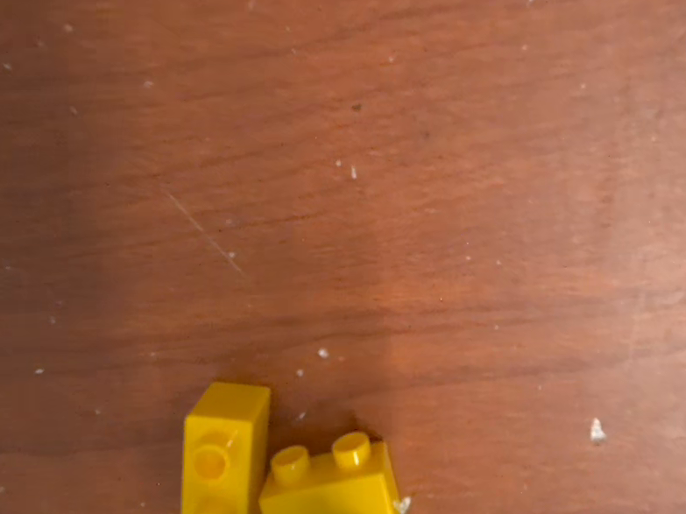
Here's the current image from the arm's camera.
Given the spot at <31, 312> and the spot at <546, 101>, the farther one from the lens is the spot at <31, 312>.
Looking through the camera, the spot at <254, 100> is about 14.9 centimetres away.
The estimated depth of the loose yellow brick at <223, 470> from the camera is 14.7 centimetres.
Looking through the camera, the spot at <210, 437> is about 14.8 centimetres away.
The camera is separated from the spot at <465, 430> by 16.1 centimetres.
